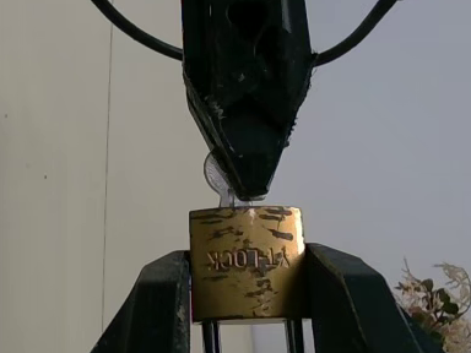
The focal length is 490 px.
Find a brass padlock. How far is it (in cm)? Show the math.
Pixel: (247, 262)
Edge pixels: (190, 264), (303, 262)
Size in the image = sqrt((303 - 190)^2 + (264 - 262)^2) = 113 px
Actual size ≈ 2.3 cm
Distance from the camera = focal length * actual size / size in the image = 490 * 2.3 / 113 = 10.0 cm
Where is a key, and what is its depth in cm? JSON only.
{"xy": [214, 175], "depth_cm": 10.7}
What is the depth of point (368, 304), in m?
0.072
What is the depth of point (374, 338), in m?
0.066
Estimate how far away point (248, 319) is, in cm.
9.2
